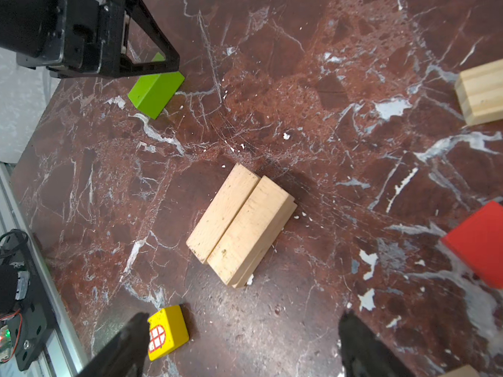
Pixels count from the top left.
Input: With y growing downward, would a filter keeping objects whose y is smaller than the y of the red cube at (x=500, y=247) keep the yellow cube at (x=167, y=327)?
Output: no
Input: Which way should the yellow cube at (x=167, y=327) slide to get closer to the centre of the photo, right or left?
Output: right
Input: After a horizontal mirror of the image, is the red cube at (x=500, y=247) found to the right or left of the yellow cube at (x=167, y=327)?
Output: left
